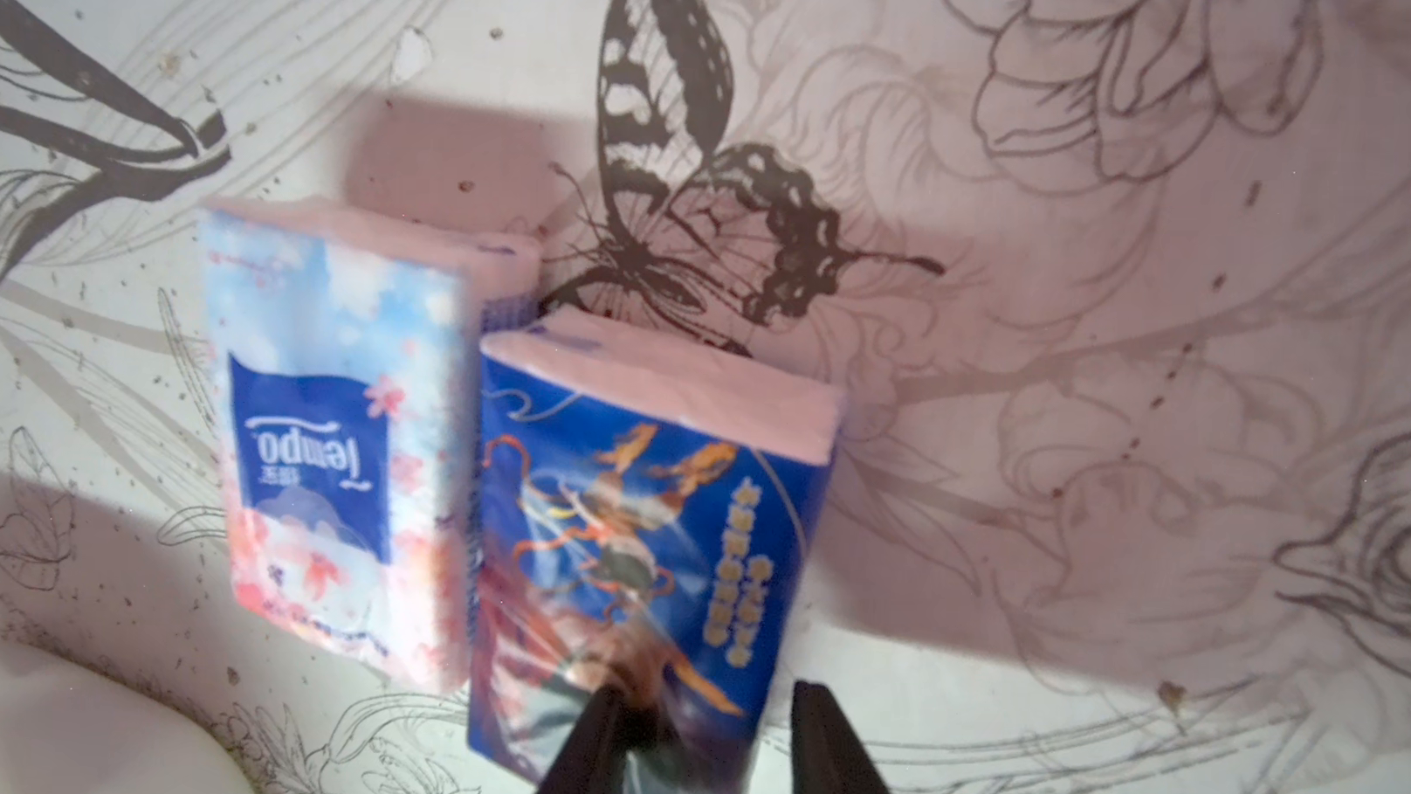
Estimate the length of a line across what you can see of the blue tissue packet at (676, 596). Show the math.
Actual size ≈ 4.7 cm
Endpoints: (480, 544), (786, 625)
Size in the image = sqrt((786 - 480)^2 + (625 - 544)^2) = 317 px
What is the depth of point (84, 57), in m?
0.132
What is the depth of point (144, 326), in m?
0.148
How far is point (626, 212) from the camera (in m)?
0.101
